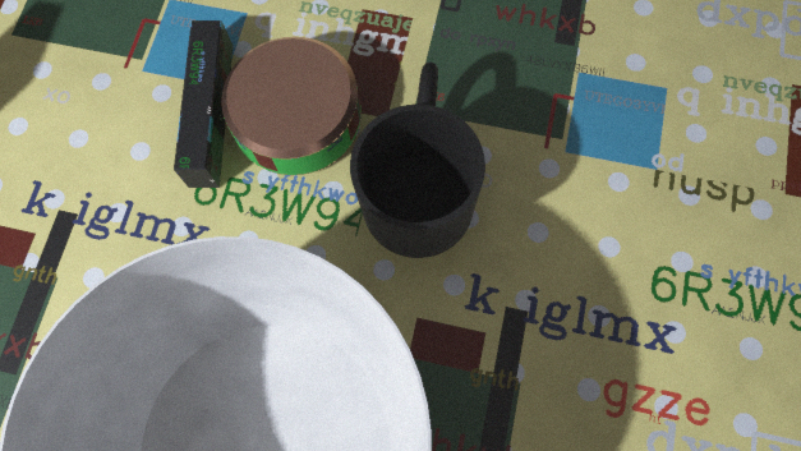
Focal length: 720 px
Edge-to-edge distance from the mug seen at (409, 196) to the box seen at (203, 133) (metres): 0.092 metres
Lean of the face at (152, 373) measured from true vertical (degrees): 25°
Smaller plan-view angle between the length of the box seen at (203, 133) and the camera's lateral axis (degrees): 89°
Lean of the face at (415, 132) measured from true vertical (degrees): 2°
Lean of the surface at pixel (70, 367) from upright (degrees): 4°
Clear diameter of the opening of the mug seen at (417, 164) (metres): 0.067 metres
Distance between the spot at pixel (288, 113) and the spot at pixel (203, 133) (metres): 0.053 metres
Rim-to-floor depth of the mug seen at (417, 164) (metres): 0.059 metres
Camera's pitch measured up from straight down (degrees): 18°
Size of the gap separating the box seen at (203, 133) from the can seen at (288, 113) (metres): 0.005 metres
